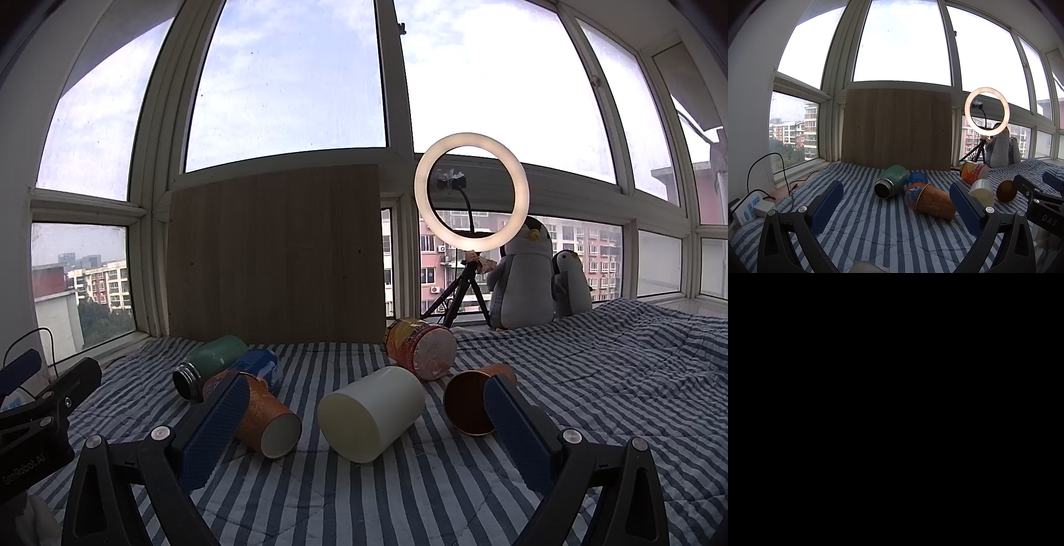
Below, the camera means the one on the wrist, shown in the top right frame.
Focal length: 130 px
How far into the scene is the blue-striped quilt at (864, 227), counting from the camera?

0.204 metres

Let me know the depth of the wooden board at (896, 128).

0.603 metres

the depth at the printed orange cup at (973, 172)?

0.389 metres

